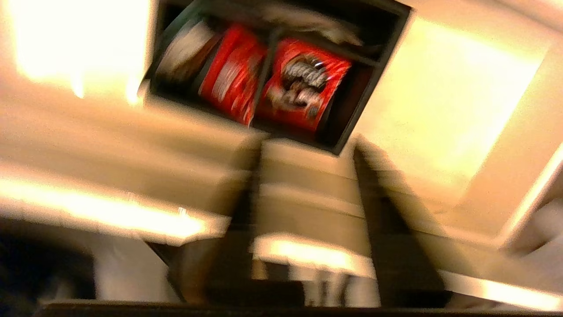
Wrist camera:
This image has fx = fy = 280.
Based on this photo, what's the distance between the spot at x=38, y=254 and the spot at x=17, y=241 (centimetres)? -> 2.8
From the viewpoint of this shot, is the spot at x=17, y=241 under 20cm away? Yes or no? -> no
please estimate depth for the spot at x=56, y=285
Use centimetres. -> 37.8
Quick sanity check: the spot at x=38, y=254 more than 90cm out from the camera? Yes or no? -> no
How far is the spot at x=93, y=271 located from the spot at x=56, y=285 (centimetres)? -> 5.3
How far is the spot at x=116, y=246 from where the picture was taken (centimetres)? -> 37.3
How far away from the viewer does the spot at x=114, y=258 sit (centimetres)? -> 37.7
